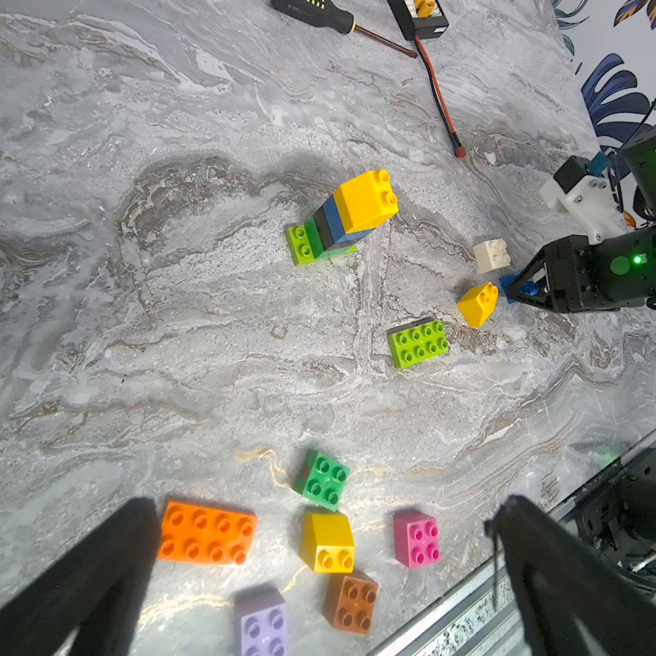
Question: Could a small rightward step, from the camera's view, help line the gripper up with the small green brick seen at <420, 343>?
Answer: Yes.

Question: Reading the picture as a north-up map, is the yellow brick seen at <365, 199> further south than the small green brick seen at <420, 343>?
Answer: No.

